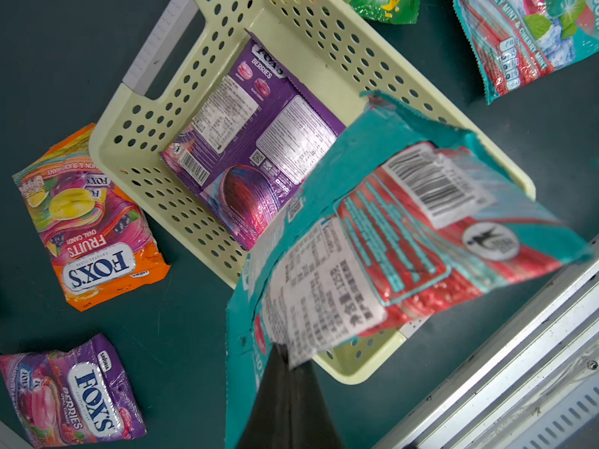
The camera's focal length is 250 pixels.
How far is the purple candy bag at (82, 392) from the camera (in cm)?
29.5
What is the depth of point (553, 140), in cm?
25.2
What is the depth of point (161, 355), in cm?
31.8
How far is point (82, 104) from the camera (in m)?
0.283
